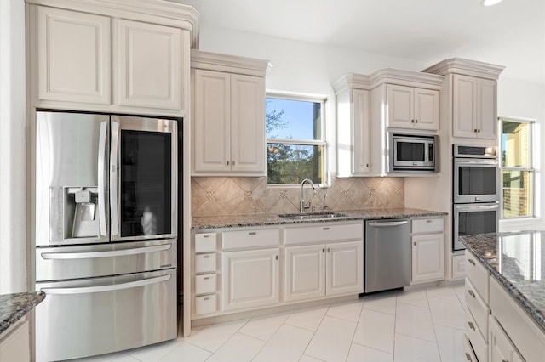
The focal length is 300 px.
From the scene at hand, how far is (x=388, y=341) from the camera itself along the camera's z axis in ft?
7.80

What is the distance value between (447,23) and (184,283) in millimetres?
3742

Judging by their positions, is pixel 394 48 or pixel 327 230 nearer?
pixel 327 230

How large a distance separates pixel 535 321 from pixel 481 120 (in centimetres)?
342

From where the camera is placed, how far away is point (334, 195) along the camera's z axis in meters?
3.78

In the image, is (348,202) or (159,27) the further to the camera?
(348,202)

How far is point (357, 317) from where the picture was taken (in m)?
2.80

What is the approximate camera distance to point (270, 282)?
2766 millimetres

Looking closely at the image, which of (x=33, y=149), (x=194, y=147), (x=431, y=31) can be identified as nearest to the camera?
(x=33, y=149)

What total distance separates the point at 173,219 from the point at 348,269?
6.04 feet

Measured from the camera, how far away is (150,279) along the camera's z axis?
2252mm

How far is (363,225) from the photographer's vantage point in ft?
10.3

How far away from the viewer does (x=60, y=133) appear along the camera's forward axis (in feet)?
6.70

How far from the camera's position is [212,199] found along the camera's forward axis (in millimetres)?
3252

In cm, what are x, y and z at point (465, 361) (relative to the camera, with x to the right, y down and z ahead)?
(117, 110, 180)

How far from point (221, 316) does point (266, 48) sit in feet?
9.64

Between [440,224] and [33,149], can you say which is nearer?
[33,149]

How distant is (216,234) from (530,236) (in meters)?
2.33

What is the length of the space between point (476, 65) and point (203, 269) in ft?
12.7

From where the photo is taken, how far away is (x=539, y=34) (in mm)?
3465

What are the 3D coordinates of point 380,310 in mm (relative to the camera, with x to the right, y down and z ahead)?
(1068, 1288, 2943)

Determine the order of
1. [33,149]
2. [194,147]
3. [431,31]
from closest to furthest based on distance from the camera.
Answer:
[33,149] → [194,147] → [431,31]

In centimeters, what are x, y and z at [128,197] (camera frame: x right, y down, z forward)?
(-106, 12, 219)
